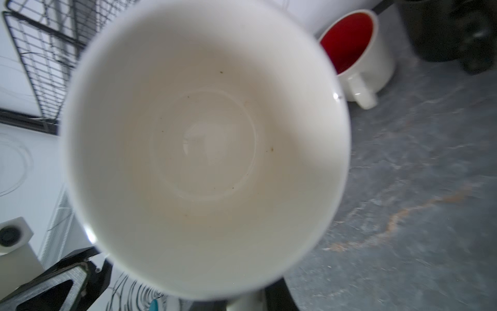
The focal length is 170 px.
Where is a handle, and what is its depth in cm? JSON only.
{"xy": [366, 98], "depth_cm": 21.5}
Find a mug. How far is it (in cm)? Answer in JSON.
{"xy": [352, 42], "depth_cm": 26.2}
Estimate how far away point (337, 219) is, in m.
0.262
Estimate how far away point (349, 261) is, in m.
0.238
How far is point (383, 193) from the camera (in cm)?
22.5
